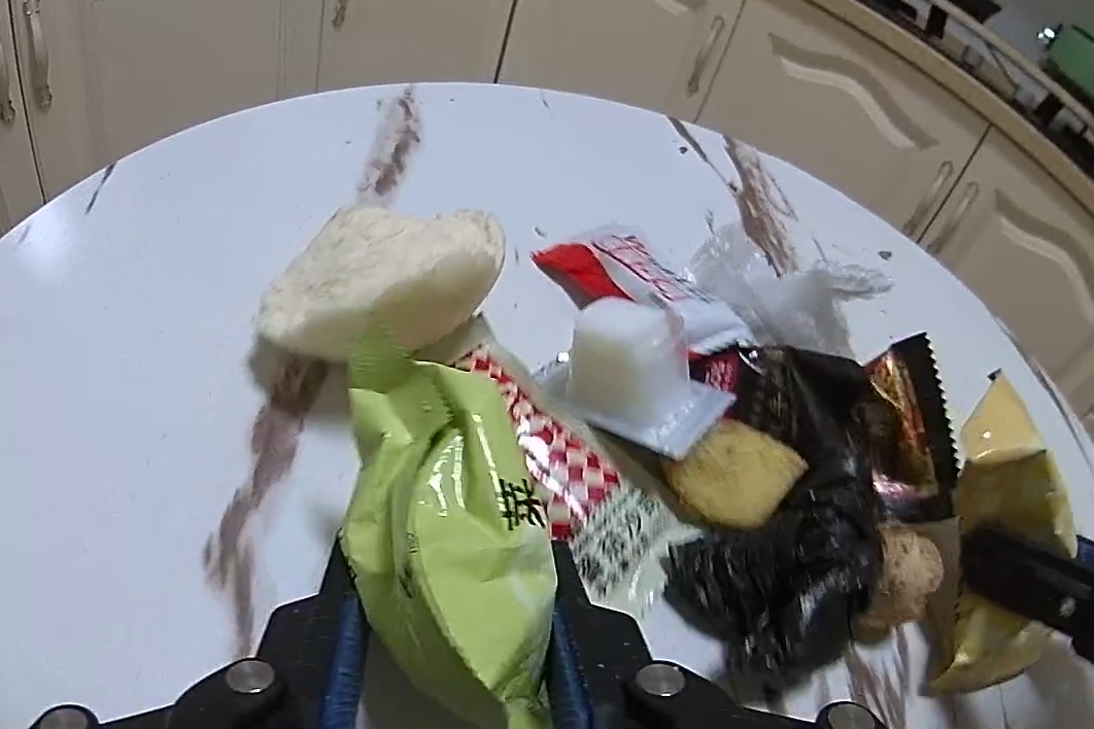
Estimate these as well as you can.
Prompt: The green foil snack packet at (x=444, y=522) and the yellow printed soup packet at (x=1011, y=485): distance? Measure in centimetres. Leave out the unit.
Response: 16.6

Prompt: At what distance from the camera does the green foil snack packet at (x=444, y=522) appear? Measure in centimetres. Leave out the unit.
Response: 9.3

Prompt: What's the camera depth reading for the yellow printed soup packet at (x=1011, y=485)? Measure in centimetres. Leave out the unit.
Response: 13.4

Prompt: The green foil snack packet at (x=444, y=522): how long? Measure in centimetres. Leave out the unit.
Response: 5.3

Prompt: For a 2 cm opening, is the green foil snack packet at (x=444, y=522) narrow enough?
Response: no

